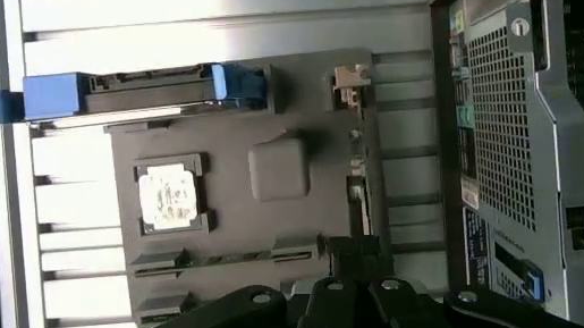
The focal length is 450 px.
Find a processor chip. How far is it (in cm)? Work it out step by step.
Pixel: (167, 188)
Edges: (165, 166), (171, 228)
Apparent size = √((171 − 165)² + (228 − 166)²) = 62 px
Real size ≈ 4.9 cm
Distance = focal length × real size / apparent size = 450 × 4.9 / 62 = 35.6 cm
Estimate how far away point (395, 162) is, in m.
0.370
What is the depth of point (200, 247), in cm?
36.2
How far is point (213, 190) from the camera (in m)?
0.360
